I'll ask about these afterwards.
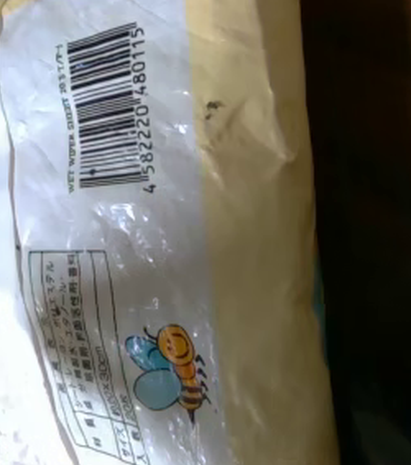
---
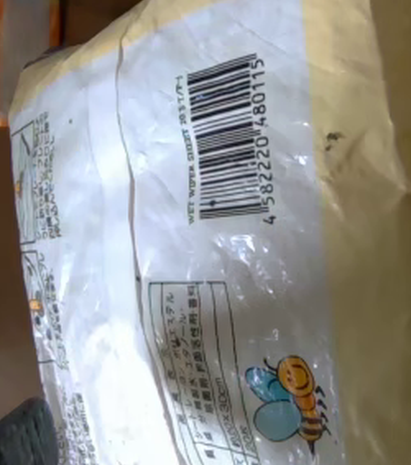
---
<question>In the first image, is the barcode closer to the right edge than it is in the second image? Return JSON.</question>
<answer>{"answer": "no"}</answer>
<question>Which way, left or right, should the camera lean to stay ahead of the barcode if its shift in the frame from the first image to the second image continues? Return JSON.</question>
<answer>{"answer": "right"}</answer>
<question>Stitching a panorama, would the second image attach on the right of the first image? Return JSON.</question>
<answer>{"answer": "no"}</answer>
